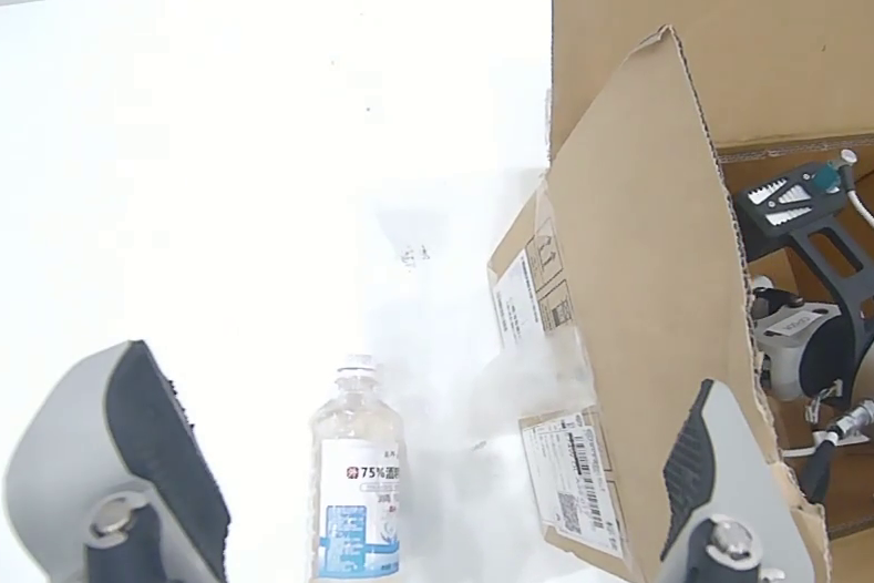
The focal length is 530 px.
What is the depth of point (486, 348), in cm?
44.6
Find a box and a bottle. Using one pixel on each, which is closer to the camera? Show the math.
Box: pixel (742, 24), depth ≈ 28.0 cm
Bottle: pixel (358, 490), depth ≈ 35.4 cm
Comparison: 28.0 < 35.4
Closer to the camera: box
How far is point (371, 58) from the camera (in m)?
0.473
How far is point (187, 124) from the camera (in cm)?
43.9
